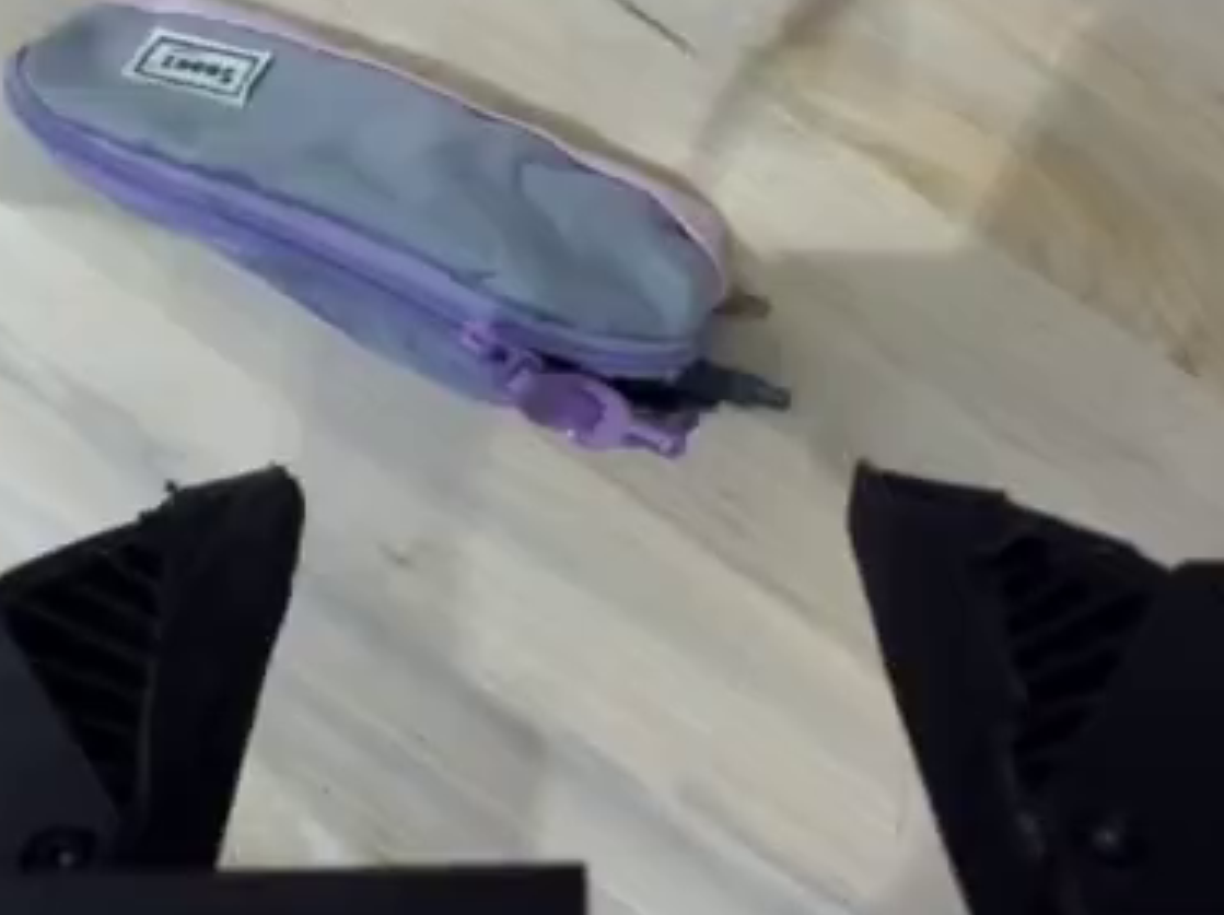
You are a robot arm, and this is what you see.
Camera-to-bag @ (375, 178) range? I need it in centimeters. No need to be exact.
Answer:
33
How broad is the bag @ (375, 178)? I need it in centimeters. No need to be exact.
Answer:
8
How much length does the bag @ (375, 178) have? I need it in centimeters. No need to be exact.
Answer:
22
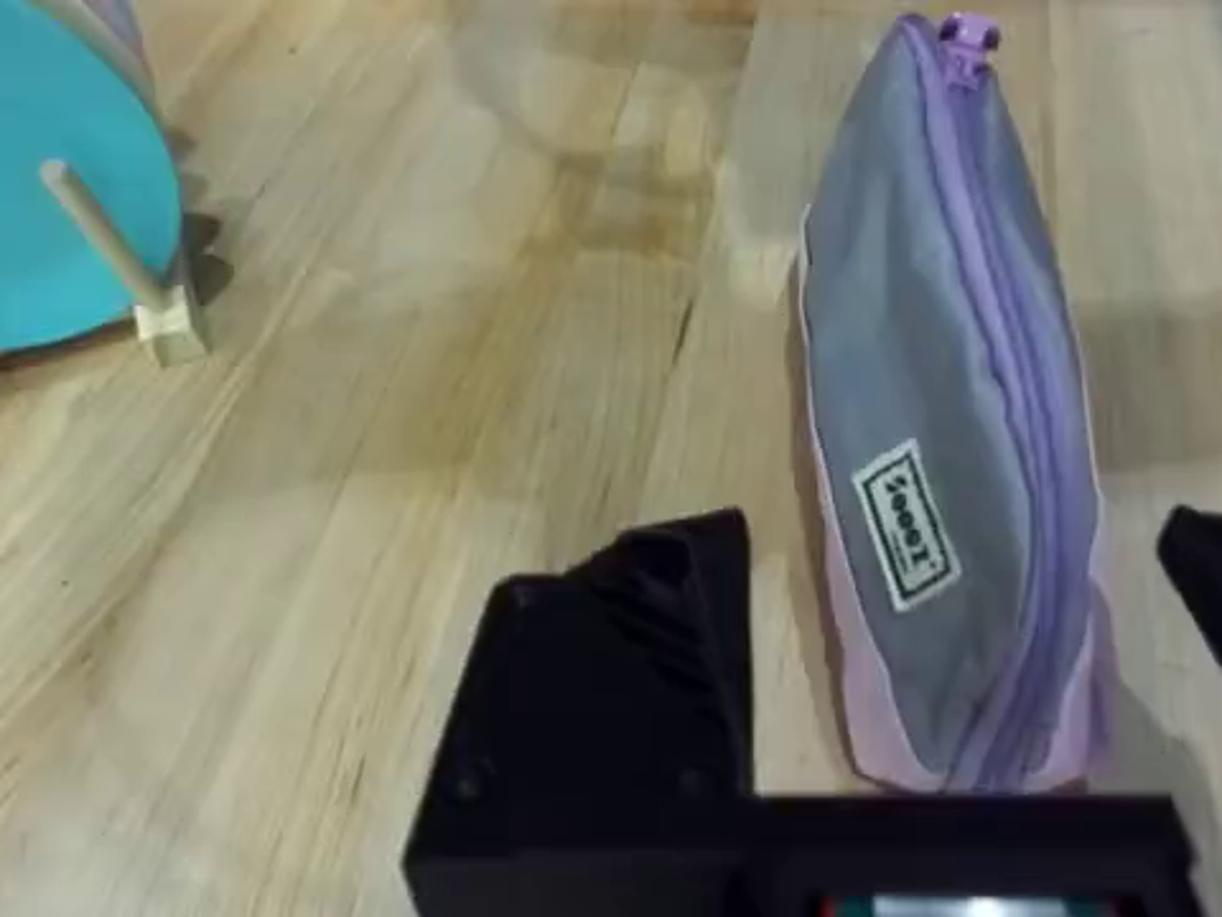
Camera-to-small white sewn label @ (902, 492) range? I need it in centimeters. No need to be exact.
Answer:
23
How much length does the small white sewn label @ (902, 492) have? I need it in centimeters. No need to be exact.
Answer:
4
